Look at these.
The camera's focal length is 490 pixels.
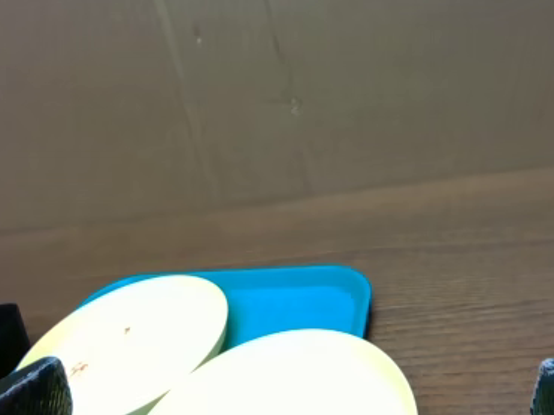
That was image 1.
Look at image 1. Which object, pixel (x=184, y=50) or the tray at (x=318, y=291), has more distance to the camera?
pixel (x=184, y=50)
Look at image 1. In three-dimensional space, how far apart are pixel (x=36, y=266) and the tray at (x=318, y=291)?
approximately 44.1 cm
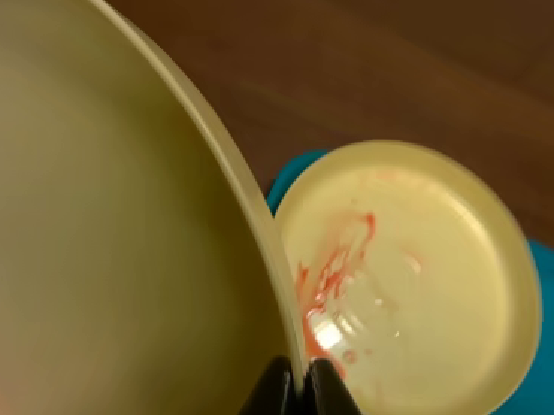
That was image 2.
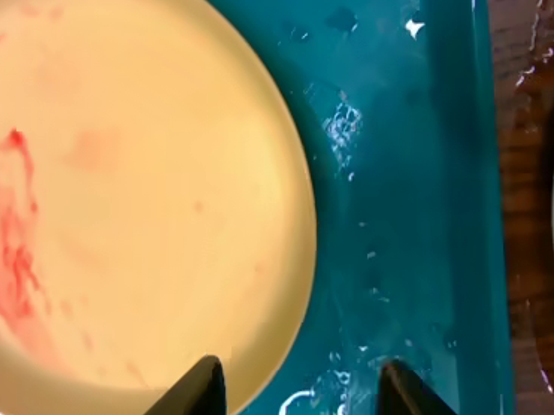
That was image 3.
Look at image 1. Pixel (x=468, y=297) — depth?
approximately 38.7 cm
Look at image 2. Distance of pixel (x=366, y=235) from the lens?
approximately 33.0 cm
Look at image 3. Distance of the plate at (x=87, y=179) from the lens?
approximately 19.2 cm
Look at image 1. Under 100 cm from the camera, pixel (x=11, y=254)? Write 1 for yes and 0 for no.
1
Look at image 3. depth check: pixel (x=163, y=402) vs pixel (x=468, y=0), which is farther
pixel (x=468, y=0)
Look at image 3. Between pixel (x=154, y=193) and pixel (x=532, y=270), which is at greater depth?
pixel (x=154, y=193)
